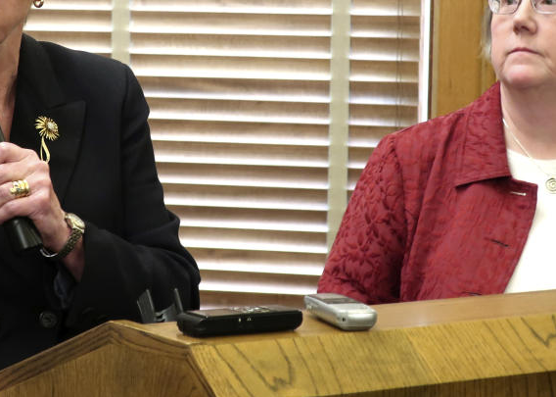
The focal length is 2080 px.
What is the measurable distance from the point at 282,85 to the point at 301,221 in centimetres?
41

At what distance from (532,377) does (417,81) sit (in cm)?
458

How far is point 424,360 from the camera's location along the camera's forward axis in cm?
163

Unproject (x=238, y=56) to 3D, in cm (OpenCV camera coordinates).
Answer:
(-12, -43, 625)

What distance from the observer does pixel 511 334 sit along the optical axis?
1.72 metres

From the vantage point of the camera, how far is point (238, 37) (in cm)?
627

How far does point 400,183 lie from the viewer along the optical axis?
4.31 meters

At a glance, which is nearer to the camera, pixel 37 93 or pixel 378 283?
pixel 37 93

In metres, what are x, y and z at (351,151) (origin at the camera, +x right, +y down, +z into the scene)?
(0.22, -0.14, 6.25)

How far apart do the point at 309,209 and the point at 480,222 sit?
2135 millimetres

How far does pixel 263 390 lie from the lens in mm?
1483

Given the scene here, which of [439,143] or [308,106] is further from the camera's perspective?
[308,106]

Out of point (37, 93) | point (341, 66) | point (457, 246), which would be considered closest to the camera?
point (37, 93)

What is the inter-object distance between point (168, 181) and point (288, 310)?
15.3 ft

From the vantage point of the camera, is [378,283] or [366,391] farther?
[378,283]

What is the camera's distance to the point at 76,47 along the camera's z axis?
634 cm

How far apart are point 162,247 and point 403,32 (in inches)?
120

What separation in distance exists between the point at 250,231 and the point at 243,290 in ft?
0.58

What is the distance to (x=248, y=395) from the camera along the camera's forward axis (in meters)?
1.47

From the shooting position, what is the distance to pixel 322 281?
4254 mm

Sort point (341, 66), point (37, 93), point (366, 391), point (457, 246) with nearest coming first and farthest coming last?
point (366, 391)
point (37, 93)
point (457, 246)
point (341, 66)

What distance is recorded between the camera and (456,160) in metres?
4.32

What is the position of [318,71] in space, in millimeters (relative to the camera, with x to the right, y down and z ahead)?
(121, -380, 6231)
